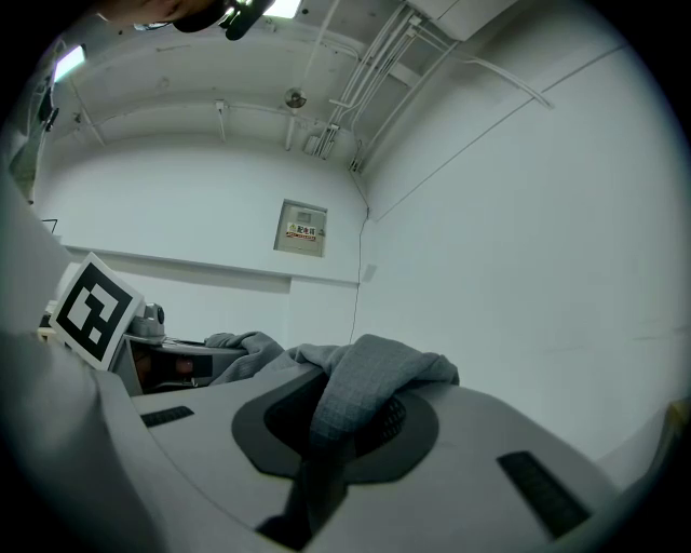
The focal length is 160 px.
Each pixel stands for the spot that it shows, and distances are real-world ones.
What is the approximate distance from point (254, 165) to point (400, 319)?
6.366ft

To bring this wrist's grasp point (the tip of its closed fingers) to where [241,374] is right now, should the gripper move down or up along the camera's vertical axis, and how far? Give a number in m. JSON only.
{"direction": "down", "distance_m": 0.029}

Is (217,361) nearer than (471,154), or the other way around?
(217,361)

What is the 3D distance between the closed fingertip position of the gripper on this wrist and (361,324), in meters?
1.44

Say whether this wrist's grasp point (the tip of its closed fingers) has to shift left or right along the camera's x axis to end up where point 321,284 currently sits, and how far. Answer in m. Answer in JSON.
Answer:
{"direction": "left", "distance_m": 0.207}

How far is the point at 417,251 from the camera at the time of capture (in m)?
1.06

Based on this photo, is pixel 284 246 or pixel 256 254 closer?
pixel 256 254

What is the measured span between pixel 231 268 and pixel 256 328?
526 millimetres

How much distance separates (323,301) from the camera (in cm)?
139.7

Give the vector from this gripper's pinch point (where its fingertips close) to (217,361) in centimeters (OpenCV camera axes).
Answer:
(-10.9, 2.1, 1.0)

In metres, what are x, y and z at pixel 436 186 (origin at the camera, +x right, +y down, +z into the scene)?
(0.611, -0.625, 0.921)

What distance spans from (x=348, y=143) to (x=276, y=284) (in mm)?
1721

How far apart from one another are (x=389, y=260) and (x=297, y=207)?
99.4 cm

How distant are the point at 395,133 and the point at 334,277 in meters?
1.62

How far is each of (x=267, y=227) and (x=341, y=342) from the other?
1.19 m

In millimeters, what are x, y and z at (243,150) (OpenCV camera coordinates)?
(-1074, -1358, 1283)

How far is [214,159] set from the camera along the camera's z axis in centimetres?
114.0

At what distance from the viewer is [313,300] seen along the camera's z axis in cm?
136.5

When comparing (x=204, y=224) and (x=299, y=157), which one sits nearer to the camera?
(x=204, y=224)

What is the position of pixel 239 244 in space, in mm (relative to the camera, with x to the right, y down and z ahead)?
(-846, -278, 1150)

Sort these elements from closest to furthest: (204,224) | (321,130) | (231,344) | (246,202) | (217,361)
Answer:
(217,361), (231,344), (204,224), (246,202), (321,130)

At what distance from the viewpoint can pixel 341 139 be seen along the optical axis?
1490 mm

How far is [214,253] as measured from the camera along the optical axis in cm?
105.4

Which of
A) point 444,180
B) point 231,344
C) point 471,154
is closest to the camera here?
point 231,344

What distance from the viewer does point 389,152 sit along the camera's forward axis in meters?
1.43

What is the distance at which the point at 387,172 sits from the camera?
4.762ft

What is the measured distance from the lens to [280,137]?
1.41m
